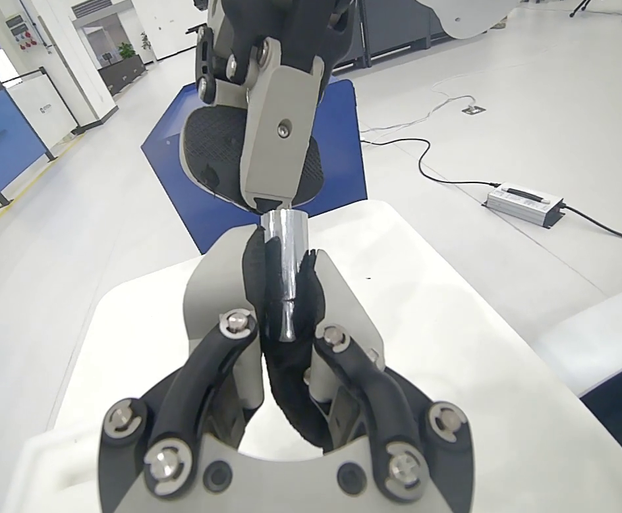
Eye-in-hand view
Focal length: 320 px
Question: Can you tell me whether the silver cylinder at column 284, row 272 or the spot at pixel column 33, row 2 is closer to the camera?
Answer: The silver cylinder at column 284, row 272.

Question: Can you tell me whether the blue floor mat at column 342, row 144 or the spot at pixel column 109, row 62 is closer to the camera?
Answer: The blue floor mat at column 342, row 144.

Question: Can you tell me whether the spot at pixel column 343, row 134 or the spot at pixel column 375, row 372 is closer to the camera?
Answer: The spot at pixel column 375, row 372.

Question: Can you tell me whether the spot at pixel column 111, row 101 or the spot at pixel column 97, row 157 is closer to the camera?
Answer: The spot at pixel column 97, row 157.

